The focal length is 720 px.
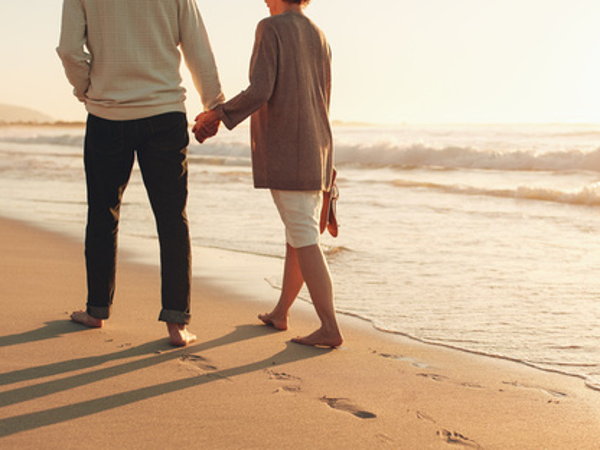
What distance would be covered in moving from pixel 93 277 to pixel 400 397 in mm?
1720

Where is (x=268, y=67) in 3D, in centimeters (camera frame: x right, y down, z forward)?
(-14, -72, 339)

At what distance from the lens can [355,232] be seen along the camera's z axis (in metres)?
7.21

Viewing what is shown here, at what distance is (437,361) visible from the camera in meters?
3.20

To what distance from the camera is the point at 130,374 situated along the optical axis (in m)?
2.96

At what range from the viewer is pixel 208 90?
11.6 feet

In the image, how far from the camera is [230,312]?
4188 mm

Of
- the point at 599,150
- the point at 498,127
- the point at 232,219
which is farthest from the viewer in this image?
the point at 498,127

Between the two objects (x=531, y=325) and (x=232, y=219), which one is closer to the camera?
(x=531, y=325)

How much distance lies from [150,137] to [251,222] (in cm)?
471

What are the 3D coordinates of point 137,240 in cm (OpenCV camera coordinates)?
(-149, 15, 690)

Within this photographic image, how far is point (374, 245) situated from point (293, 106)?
313cm

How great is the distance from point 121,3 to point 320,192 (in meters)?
1.23

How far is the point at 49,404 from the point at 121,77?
1527 millimetres

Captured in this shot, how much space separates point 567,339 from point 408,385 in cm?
110

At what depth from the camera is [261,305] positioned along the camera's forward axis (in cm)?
440

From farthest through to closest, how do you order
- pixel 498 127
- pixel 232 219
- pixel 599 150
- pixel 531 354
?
1. pixel 498 127
2. pixel 599 150
3. pixel 232 219
4. pixel 531 354

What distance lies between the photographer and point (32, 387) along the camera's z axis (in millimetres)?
2749

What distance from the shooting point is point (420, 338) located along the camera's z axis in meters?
3.59

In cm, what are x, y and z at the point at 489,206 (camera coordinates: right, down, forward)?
(254, -24, 951)

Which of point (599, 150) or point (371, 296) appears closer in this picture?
point (371, 296)

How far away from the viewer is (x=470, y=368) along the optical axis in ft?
10.1

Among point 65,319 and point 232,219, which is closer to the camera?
point 65,319
